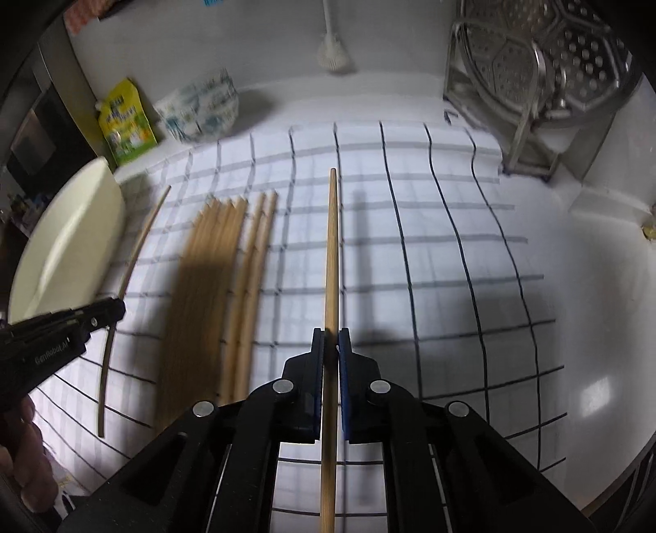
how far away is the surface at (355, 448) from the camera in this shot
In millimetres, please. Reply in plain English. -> The distance from the camera to the surface at (355, 448) is 129 mm.
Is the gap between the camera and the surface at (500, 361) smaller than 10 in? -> Yep.
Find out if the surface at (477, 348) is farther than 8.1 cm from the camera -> Yep.
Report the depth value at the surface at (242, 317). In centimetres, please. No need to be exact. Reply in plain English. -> The range from the camera to the surface at (242, 317) is 18 cm.
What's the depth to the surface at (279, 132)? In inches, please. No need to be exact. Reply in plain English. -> Relative to the camera, the surface at (279, 132) sits at a depth of 9 in.
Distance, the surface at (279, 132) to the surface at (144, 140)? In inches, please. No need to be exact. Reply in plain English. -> In the real scene, the surface at (279, 132) and the surface at (144, 140) are separated by 14 in, point to point.
